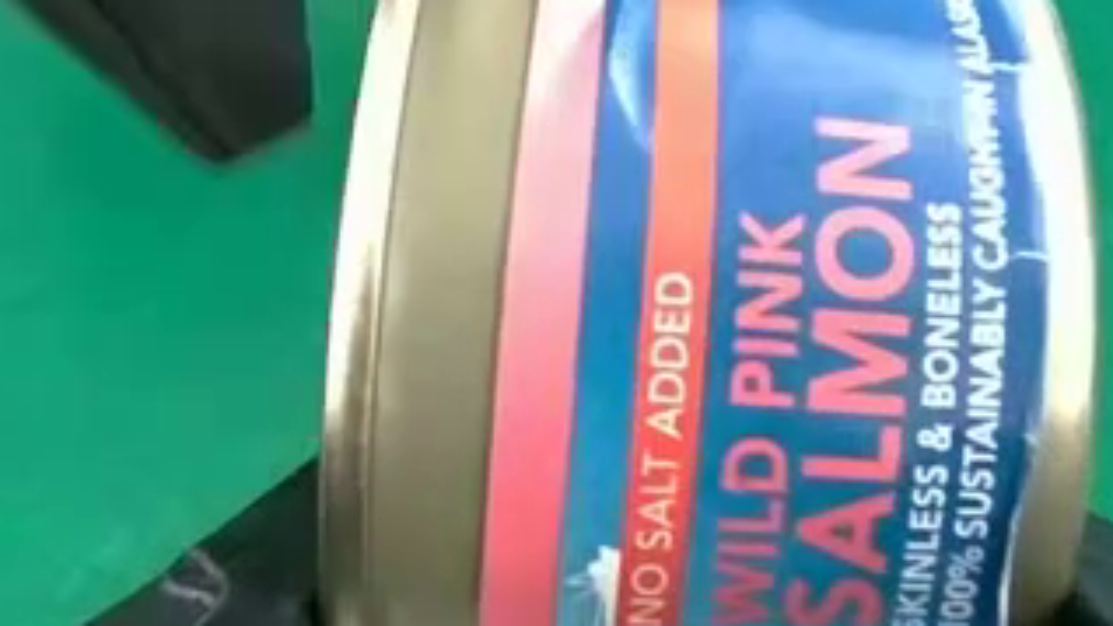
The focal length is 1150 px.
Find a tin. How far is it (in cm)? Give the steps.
Position in the image: (708, 389)
Endpoints: (330, 332), (1092, 373)
Apparent size = sqrt((1092 - 330)^2 + (373 - 332)^2) = 763 px
True size: about 4.7 cm
Depth = focal length * true size / apparent size = 1150 * 4.7 / 763 = 7.1 cm
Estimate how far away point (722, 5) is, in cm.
7.6
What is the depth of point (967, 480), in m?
0.069
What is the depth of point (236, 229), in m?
0.205
